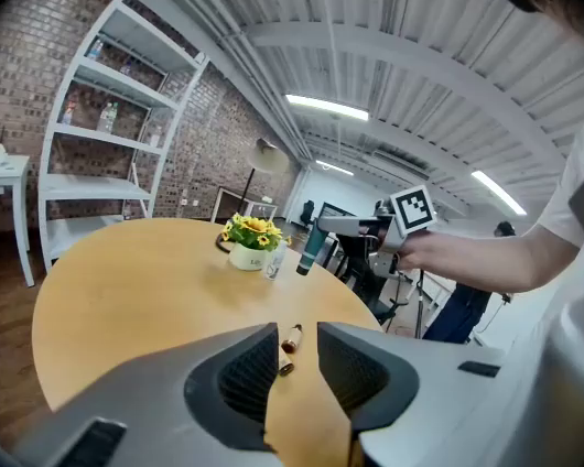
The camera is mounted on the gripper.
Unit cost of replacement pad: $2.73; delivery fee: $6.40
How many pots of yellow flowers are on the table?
One pot
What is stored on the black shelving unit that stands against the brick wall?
The shelving unit is white rather than black, and it holds a few bottles.
Camera distance of the brown bottles @ (290, 343)? Give it in m.
I'd estimate 0.3 m.
does point (227, 213) exceed 6 m in distance from the camera
no
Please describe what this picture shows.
A wide-angle view shows gripper jaws over a wooden table with small brown objects and a potted plant, while a person's arm extends from the right with another gripping device holding a dark teal object.
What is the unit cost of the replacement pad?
The unit cost of the replacement pad is $2.73.
